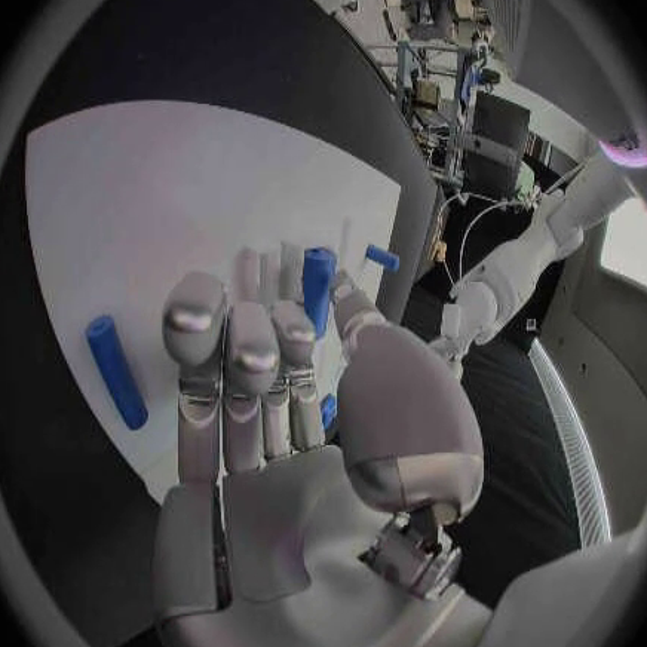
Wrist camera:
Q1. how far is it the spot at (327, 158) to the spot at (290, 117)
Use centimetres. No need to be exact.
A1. Around 5 cm

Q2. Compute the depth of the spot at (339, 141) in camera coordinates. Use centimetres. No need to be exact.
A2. Around 15 cm

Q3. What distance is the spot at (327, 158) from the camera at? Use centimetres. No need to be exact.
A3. Around 15 cm

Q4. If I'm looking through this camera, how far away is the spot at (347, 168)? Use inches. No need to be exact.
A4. Around 7 in

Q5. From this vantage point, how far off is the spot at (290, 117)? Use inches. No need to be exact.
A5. Around 4 in

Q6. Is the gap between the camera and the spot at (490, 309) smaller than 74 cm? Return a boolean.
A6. True

